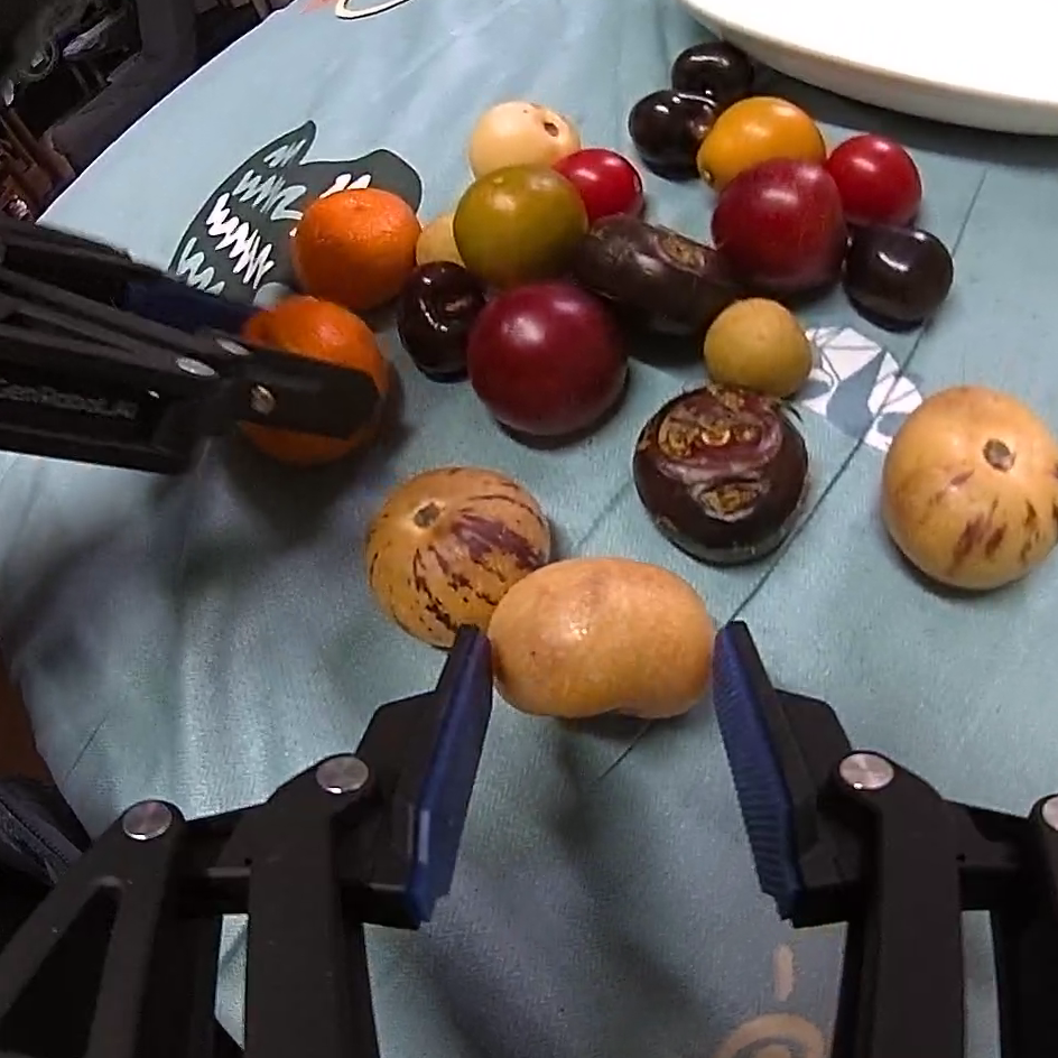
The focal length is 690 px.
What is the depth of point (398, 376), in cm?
20.3
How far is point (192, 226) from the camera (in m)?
0.276
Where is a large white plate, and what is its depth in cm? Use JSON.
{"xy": [899, 7], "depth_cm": 26.4}
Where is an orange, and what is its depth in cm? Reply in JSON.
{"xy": [302, 325], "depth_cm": 17.2}
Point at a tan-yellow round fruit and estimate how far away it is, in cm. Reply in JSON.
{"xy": [601, 634], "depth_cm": 11.7}
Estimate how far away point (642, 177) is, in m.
0.229
